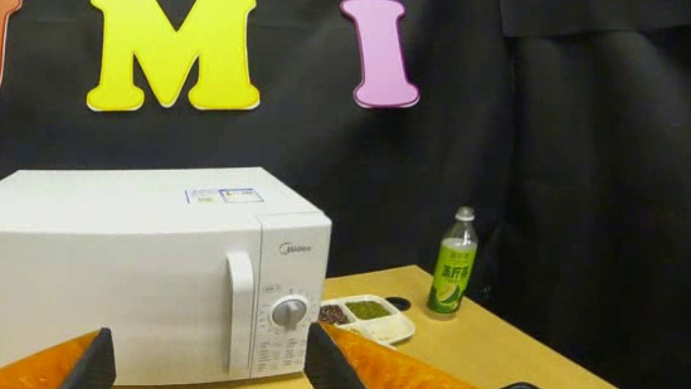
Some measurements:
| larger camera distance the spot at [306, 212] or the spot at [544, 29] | spot at [544, 29] |
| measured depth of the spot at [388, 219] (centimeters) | 93.0 |
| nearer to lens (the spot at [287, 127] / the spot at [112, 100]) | spot at [112, 100] |
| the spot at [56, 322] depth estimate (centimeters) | 30.4 |
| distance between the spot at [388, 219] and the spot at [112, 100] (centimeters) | 65.7 |
